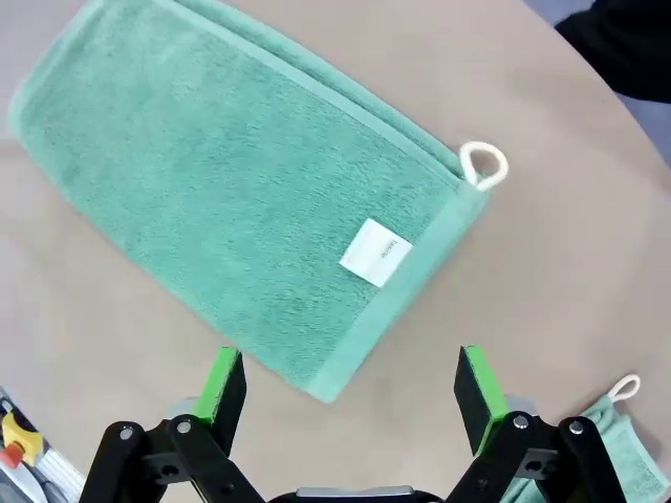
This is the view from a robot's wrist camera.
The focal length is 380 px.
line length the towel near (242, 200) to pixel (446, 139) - 13 centimetres
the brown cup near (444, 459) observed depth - Not found
